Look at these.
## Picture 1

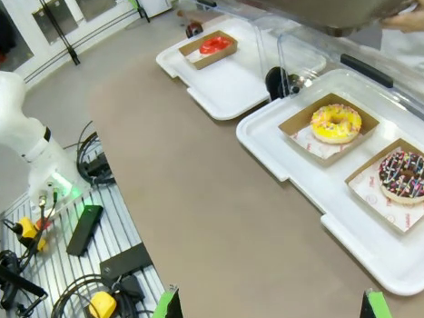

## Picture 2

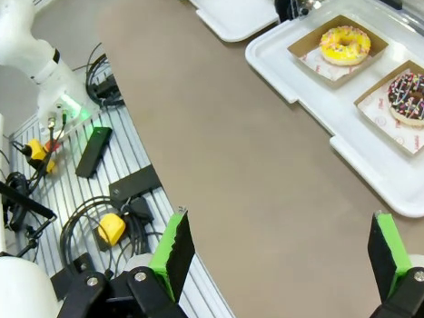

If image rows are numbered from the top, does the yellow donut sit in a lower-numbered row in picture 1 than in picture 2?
no

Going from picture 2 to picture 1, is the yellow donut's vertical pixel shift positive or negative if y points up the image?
negative

